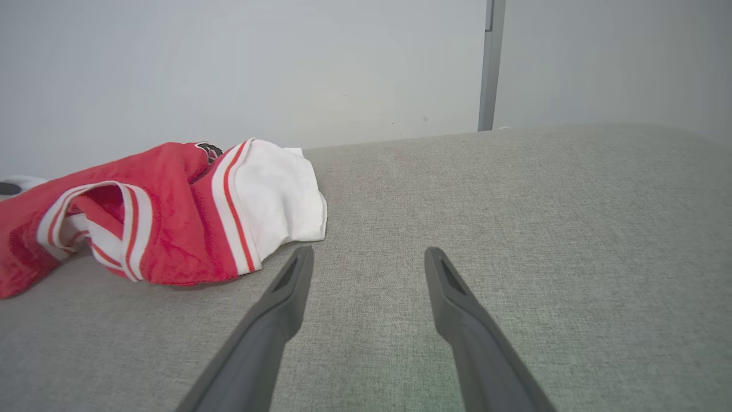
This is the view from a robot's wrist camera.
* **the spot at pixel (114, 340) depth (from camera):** 7.0 in
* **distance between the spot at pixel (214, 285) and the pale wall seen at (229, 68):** 19.2 in
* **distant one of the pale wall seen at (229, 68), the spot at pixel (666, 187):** the pale wall seen at (229, 68)
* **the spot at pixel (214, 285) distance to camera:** 7.8 in
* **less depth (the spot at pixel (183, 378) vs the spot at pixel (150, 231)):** the spot at pixel (183, 378)
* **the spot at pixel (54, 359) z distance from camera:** 6.8 in
